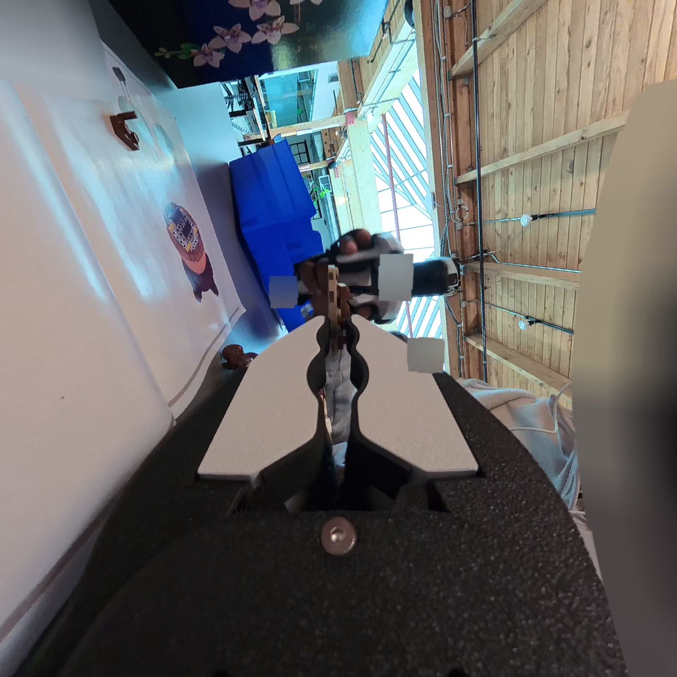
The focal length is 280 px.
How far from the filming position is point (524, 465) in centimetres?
6.4

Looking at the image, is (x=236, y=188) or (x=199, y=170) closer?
(x=199, y=170)

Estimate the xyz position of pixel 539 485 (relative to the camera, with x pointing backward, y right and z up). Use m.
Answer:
(-0.060, 0.043, -0.031)

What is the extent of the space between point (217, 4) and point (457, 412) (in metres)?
0.289

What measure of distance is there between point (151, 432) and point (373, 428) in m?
0.079

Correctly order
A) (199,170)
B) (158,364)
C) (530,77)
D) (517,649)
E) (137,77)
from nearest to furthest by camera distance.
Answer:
1. (517,649)
2. (158,364)
3. (137,77)
4. (199,170)
5. (530,77)

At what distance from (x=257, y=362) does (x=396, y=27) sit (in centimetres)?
609.7

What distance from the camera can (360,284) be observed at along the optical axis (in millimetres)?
301

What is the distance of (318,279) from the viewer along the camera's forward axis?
279 millimetres

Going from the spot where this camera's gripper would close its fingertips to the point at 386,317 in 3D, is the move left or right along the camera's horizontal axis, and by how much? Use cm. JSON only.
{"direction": "right", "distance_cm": 4.8}

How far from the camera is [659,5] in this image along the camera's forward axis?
1.895 m

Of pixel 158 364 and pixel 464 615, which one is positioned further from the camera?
pixel 158 364

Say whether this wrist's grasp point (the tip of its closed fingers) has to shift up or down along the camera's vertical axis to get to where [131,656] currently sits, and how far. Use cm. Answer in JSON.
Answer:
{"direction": "down", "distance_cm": 5.2}

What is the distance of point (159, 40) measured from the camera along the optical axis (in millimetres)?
208

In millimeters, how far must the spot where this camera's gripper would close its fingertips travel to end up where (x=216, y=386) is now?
101

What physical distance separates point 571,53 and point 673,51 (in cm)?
85.6

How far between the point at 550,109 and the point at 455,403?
4.066m

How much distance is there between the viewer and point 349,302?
26.9 cm

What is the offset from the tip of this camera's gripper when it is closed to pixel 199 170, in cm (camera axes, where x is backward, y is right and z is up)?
(-13.3, -13.6, 15.5)

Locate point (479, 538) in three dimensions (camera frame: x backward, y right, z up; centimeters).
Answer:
(-4.9, 2.4, -3.5)

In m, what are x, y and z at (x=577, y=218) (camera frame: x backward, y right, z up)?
(-2.768, 2.332, 1.174)

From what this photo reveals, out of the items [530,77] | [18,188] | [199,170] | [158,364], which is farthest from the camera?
[530,77]

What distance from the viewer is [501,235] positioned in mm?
3825

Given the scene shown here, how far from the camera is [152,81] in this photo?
0.213 metres

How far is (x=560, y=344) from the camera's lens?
10.824 ft

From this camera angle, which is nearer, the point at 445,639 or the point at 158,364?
the point at 445,639
